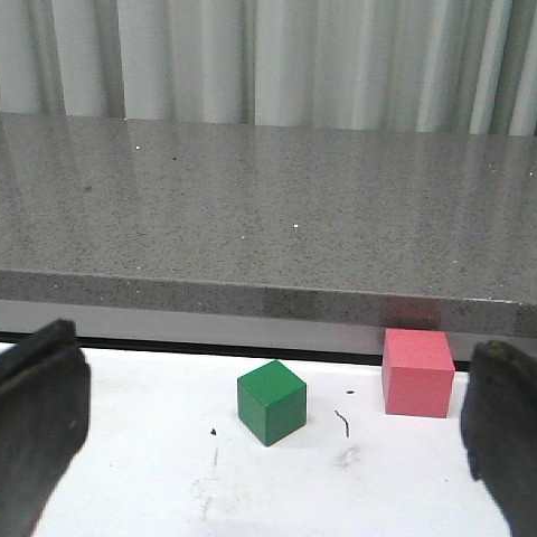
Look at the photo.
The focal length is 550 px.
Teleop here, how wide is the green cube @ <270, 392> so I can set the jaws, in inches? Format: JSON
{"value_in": 2.9}
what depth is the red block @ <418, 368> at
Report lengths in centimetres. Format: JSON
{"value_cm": 51.7}
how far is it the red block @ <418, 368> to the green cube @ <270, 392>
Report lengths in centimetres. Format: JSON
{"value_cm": 14.1}
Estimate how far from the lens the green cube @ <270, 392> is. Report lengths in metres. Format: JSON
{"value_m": 0.501}
